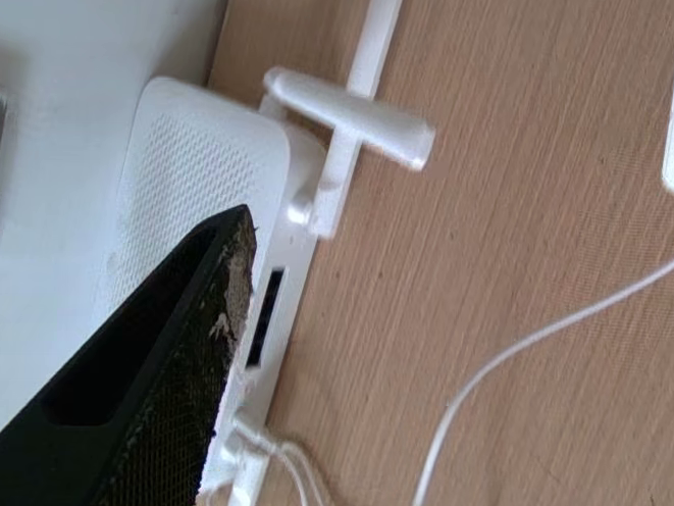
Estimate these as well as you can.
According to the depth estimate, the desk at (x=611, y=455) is 26 cm from the camera.
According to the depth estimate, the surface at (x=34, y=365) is 41 cm from the camera.
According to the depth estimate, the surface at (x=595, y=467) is 27 cm from the camera.
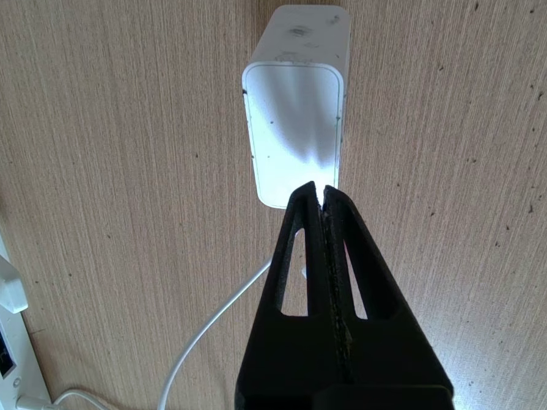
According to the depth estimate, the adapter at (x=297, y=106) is 12 cm from the camera.
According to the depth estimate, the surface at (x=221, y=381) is 27 cm from the camera.
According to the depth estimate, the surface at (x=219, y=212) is 20 cm from the camera.
